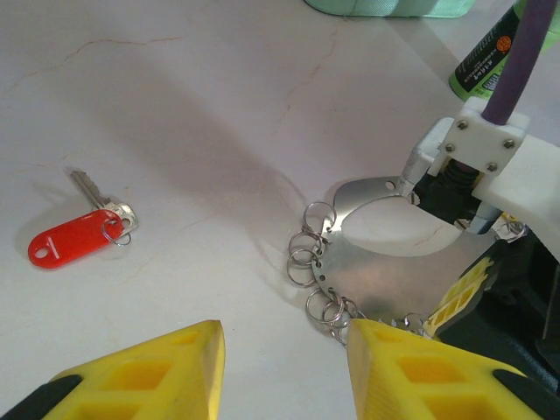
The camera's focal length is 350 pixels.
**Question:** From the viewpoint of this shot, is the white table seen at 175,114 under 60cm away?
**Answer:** Yes.

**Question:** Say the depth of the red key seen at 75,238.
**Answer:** 19cm.

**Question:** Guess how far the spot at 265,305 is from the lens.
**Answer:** 21cm.

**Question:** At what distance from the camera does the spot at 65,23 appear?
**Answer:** 26cm.

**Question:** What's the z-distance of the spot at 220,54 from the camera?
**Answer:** 29cm.

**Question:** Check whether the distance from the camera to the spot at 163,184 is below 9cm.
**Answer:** No.

